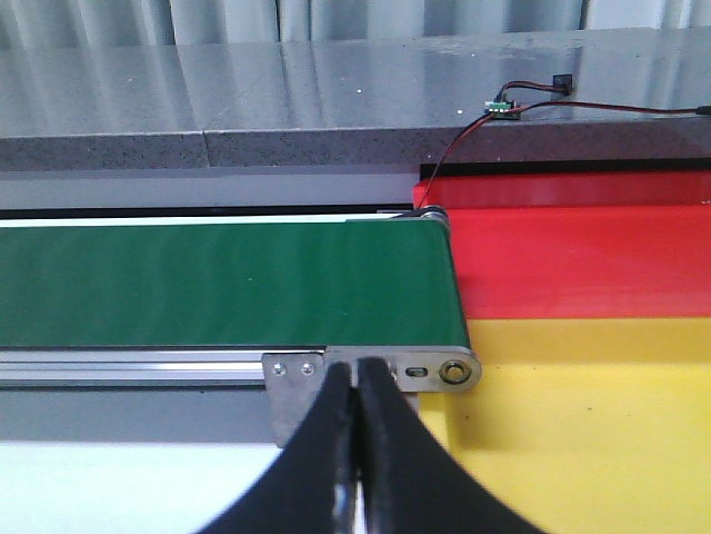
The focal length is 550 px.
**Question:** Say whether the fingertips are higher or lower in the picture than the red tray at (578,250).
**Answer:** Lower.

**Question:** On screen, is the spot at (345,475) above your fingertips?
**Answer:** No.

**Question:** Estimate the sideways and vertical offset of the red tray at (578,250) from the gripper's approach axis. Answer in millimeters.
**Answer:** right by 198 / down by 100

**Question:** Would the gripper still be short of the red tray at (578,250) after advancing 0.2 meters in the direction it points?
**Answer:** Yes.

